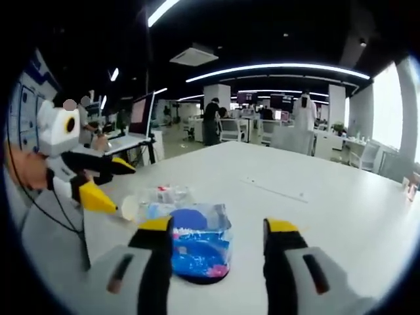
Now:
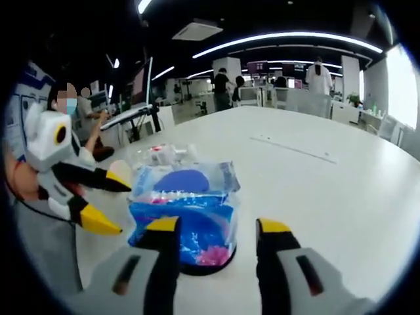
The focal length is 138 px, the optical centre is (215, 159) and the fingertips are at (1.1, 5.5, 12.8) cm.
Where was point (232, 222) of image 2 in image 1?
[228, 250]
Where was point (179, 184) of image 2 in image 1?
[182, 220]
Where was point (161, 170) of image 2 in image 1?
[166, 207]
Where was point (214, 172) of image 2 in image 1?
[210, 213]
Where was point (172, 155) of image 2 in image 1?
[175, 195]
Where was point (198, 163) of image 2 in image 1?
[196, 203]
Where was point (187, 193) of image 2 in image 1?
[193, 230]
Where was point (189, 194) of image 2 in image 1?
[196, 231]
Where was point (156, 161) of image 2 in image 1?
[161, 199]
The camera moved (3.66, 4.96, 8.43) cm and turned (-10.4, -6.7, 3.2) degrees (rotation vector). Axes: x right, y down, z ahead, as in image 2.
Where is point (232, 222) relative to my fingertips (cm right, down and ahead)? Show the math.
In image 1: (228, 250)
Lens distortion: too large to triangulate
Depth by eye ~ 13.5 cm
Right of the camera ~ 1.8 cm
Down from the camera ~ 6.7 cm
From the fingertips = (right, down, depth) - fingertips = (1.8, 6.7, 13.5) - (1.1, 5.5, 12.8) = (0.7, 1.2, 0.7) cm
Between the fingers? maybe
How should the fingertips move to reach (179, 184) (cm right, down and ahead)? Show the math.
In image 1: (182, 220)
Lens distortion: small
With the camera's turn undone = (182, 220) rotated by (10.4, 6.7, -3.2) degrees = (203, 192)
Shift in x = 203 - 179 = 24 px
Pixels from centre = 203 - 215 = -12 px
Depth = (focal length * move right - pixels from centre * move ahead) / shift = (138 * 3.66 - (-12) * 8.43) / 24 = (505.08 - (-101.16)) / 24 = 606.24 / 24 = 25.3 cm
Right of the camera ~ -6.9 cm
Down from the camera ~ 4.7 cm
From the fingertips = (right, down, depth) - fingertips = (-6.9, 4.7, 25.3) - (1.1, 5.5, 12.8) = (-8.0, -0.8, 12.5) cm
Between the fingers? no
